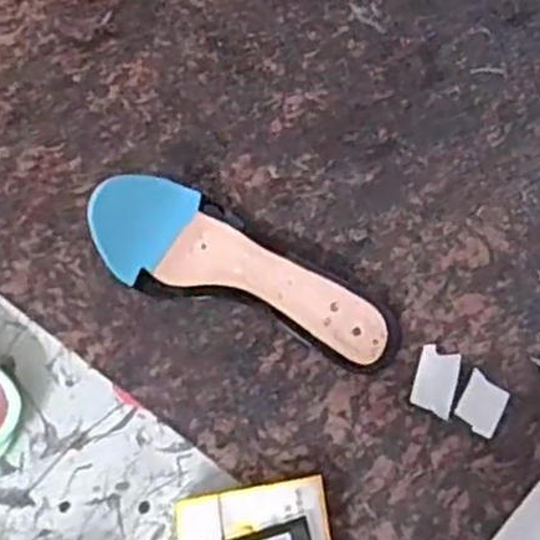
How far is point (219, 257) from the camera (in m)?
0.50
